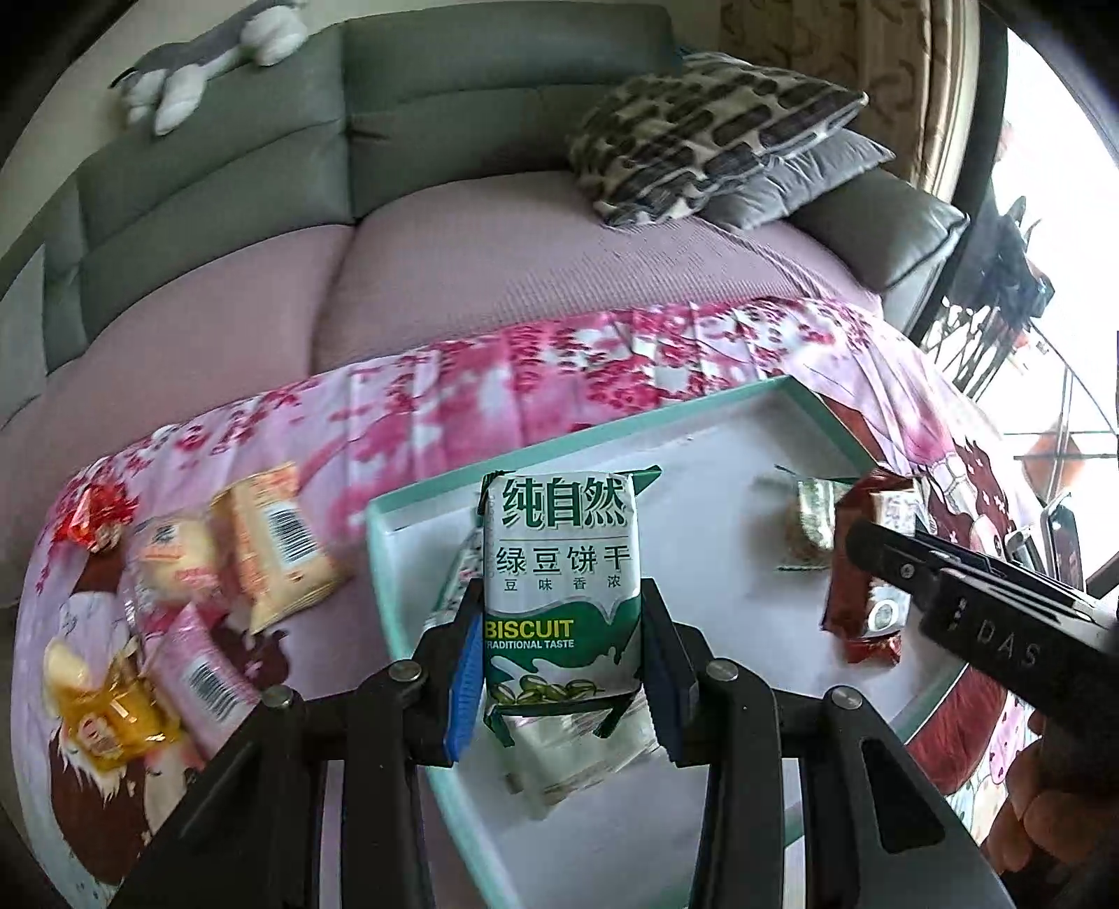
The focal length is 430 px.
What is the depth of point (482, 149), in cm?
63.3
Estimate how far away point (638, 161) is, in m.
0.421
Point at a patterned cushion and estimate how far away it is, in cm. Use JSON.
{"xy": [666, 143], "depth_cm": 39.9}
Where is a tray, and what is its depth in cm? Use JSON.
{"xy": [619, 844], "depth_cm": 13.5}
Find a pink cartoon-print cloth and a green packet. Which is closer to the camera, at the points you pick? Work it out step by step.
Pink cartoon-print cloth: at (371, 427), depth: about 27.5 cm
Green packet: at (561, 560), depth: about 10.5 cm
Comparison: 10.5 < 27.5
Closer: green packet
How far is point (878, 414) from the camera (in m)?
0.291
